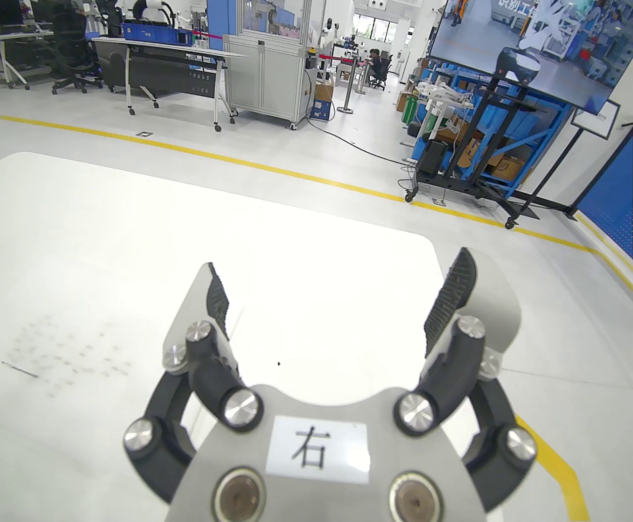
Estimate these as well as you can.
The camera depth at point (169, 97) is 313 cm.
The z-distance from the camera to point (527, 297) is 143 cm.
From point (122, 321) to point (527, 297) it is 194 cm.
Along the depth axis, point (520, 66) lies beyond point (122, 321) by 128 cm.
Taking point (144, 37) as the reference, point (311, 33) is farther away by 58 cm.
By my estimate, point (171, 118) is 262 cm from the camera.
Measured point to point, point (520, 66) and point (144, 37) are 326 cm apart.
